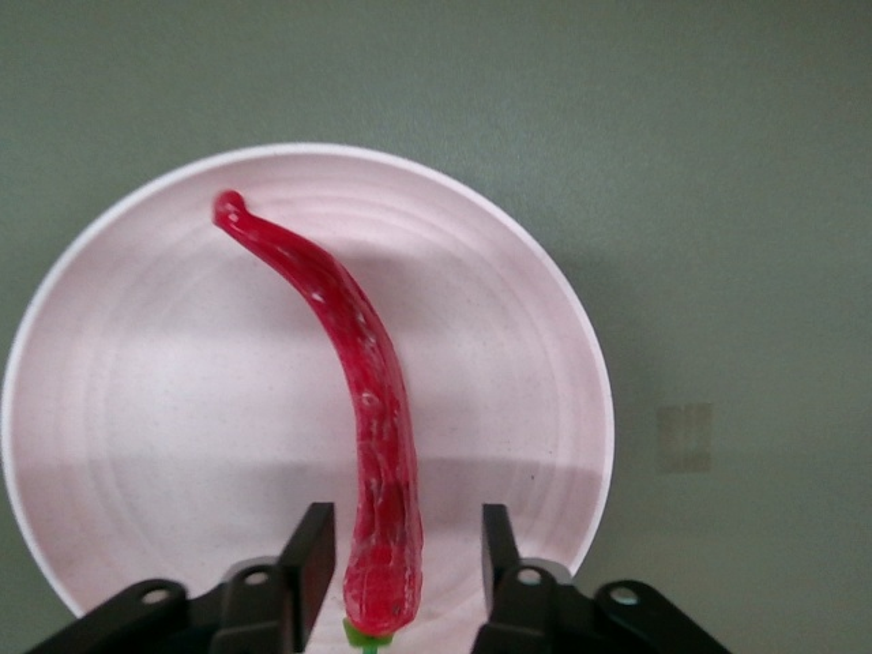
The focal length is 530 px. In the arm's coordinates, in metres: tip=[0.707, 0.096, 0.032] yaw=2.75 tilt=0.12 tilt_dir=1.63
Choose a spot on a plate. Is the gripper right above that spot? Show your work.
Plate: at (150, 395)
Where the gripper would land: (407, 515)
Gap right in the image ≈ -0.090 m
Gap up in the image ≈ 0.037 m
Image right, in the arm's axes = (cos(yaw), sin(yaw)) = (cos(2.75), sin(2.75)) = (-0.924, 0.382)
Image up, in the arm's axes = (-sin(yaw), cos(yaw)) = (-0.382, -0.924)
Move = gap right × image right + gap up × image up = -0.090 × (-0.924, 0.382) + 0.037 × (-0.382, -0.924) = (0.069, -0.069) m
New position = tip + move = (0.707, 0.096) + (0.069, -0.069) = (0.776, 0.027) m
Distance to move = √(0.069² + (-0.069)²) = 0.098 m
Lined up (within 0.02 m)? 0.098 ≥ 0.02, so no
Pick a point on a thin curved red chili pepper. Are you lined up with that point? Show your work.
Thin curved red chili pepper: at (382, 412)
Where the gripper would land: (407, 515)
Gap right in the image ≈ -0.007 m
Gap up in the image ≈ 0.036 m
Image right, in the arm's axes = (cos(yaw), sin(yaw)) = (cos(2.75), sin(2.75)) = (-0.924, 0.382)
Image up, in the arm's axes = (-sin(yaw), cos(yaw)) = (-0.382, -0.924)
Move = gap right × image right + gap up × image up = -0.007 × (-0.924, 0.382) + 0.036 × (-0.382, -0.924) = (-0.007, -0.036) m
New position = tip + move = (0.707, 0.096) + (-0.007, -0.036) = (0.700, 0.060) m
Distance to move = √((-0.007)² + (-0.036)²) = 0.037 m
Lined up (within 0.02 m)? 0.037 ≥ 0.02, so no
